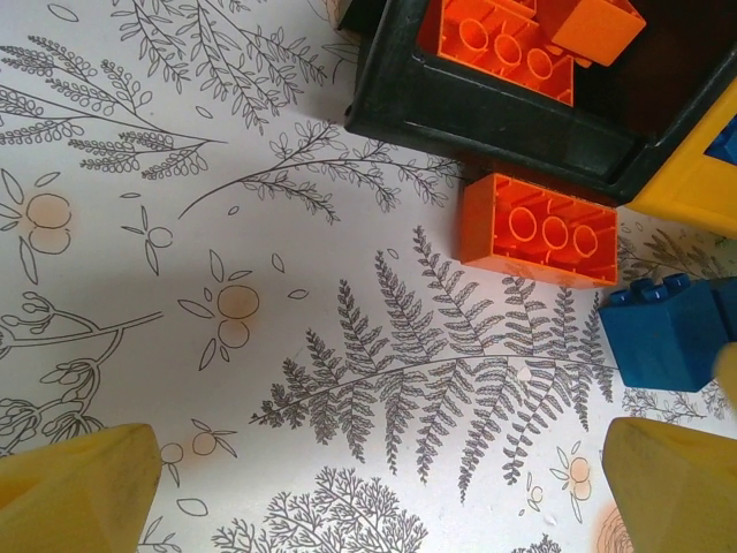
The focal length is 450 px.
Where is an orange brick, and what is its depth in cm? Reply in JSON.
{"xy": [539, 230], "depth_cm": 17.1}
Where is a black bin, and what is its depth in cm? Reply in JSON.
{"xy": [484, 114], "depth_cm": 14.3}
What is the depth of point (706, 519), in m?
0.07
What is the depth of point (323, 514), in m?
0.14
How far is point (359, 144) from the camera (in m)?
0.17
